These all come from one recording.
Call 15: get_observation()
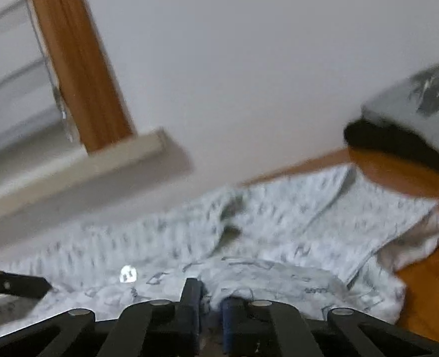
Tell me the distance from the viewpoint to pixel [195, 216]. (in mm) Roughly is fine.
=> roughly 382 mm
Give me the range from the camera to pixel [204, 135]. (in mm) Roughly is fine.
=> roughly 522 mm
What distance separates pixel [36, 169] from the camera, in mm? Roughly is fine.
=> roughly 611 mm
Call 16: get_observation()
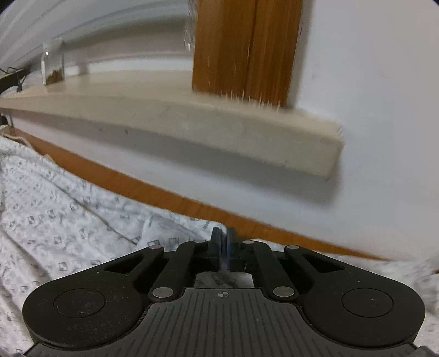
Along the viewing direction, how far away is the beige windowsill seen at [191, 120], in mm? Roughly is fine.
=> roughly 126 mm
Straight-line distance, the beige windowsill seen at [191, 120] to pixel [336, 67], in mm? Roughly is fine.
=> roughly 104 mm
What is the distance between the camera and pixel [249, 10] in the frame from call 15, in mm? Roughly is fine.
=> roughly 490 mm
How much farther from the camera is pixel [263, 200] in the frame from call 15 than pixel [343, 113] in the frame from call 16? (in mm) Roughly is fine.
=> 251 mm
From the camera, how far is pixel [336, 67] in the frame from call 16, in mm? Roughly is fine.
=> roughly 106 mm
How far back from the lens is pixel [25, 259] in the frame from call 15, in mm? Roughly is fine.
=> roughly 488 mm
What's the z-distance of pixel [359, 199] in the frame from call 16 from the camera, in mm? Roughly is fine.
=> roughly 150 mm
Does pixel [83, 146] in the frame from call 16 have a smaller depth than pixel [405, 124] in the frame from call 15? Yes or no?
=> yes
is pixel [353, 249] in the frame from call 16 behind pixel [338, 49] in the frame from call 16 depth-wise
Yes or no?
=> yes
